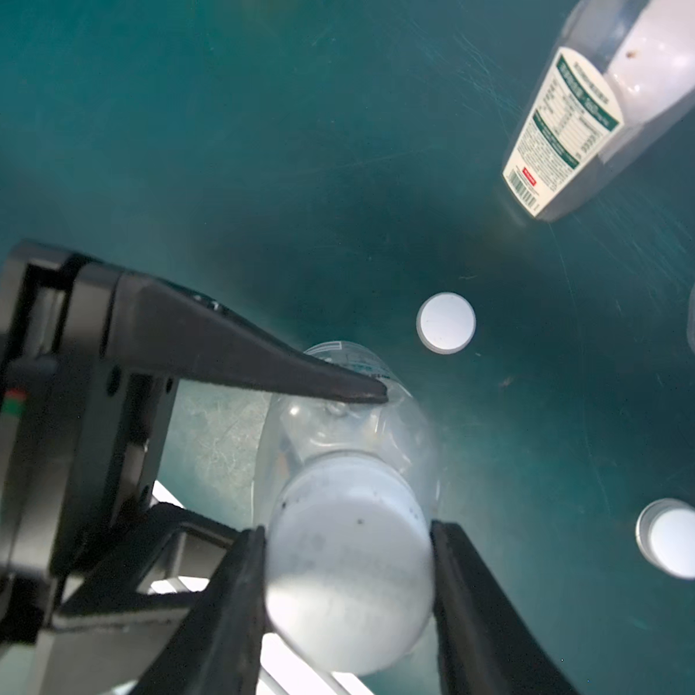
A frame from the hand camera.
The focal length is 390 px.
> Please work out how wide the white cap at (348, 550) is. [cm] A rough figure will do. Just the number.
4
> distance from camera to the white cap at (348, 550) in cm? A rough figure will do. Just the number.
8
